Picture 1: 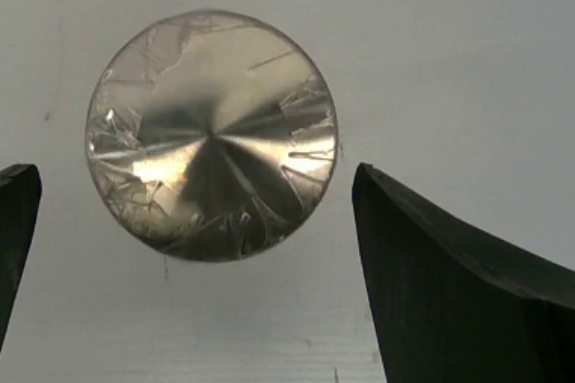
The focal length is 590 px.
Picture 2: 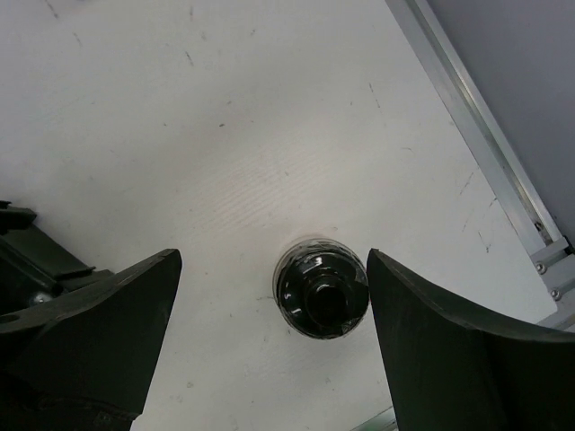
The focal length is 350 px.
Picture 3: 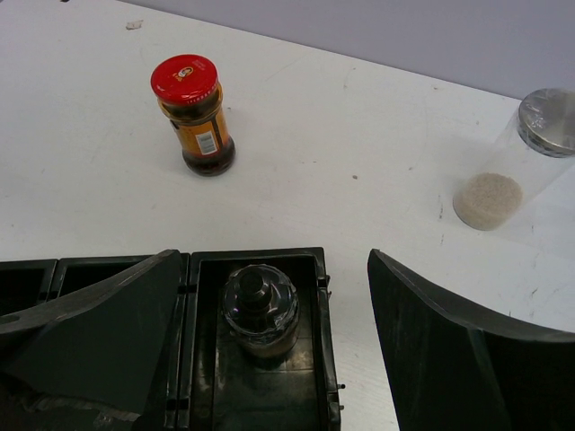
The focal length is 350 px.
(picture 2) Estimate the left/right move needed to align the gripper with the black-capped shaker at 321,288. 2.4 centimetres right, roughly.
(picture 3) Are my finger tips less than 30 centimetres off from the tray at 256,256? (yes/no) Yes
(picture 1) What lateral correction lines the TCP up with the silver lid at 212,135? 0.4 centimetres right.
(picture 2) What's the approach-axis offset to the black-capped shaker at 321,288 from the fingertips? Around 0.9 centimetres forward.
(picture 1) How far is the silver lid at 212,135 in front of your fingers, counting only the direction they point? 1.4 centimetres in the pointing direction.
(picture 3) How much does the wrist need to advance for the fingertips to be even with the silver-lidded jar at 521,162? Roughly 15.5 centimetres.
